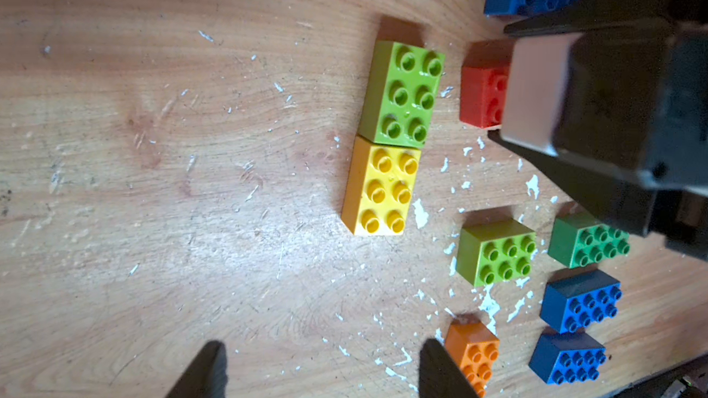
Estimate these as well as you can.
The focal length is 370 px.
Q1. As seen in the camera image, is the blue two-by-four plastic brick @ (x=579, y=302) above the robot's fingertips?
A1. Yep.

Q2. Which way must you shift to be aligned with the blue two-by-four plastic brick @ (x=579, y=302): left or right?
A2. From what I can see, right.

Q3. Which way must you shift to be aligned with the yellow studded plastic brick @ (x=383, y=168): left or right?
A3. From what I can see, right.

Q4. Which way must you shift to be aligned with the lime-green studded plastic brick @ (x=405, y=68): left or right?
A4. From what I can see, right.

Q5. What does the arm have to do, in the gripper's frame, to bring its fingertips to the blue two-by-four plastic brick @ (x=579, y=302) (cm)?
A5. Shift 20.6 centimeters right, 14.3 centimeters down and 14.7 centimeters forward.

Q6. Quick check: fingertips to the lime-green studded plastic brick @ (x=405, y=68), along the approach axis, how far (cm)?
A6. 11.9 centimeters along the approach axis.

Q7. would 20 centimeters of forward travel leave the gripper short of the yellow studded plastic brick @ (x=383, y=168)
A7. Nope.

